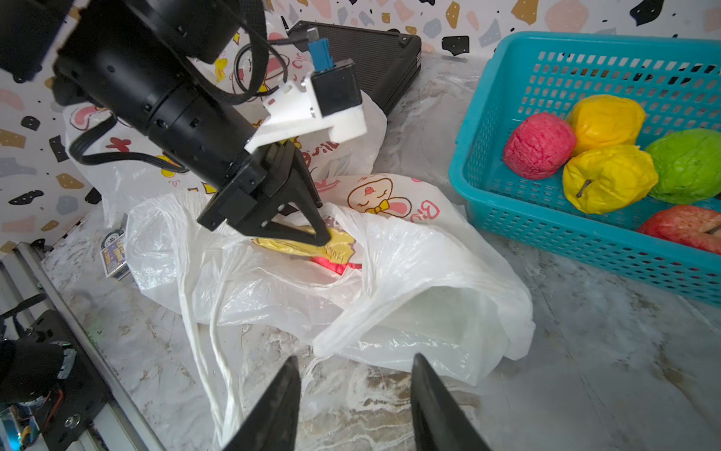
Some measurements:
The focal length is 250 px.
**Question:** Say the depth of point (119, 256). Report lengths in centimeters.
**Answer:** Approx. 39 cm

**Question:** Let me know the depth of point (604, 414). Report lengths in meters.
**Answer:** Approx. 0.23 m

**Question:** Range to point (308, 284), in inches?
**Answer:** Approx. 10 in

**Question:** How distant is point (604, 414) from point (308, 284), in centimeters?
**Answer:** Approx. 29 cm

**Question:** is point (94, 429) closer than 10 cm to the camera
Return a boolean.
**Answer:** False

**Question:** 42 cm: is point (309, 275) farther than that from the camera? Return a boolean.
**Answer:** False

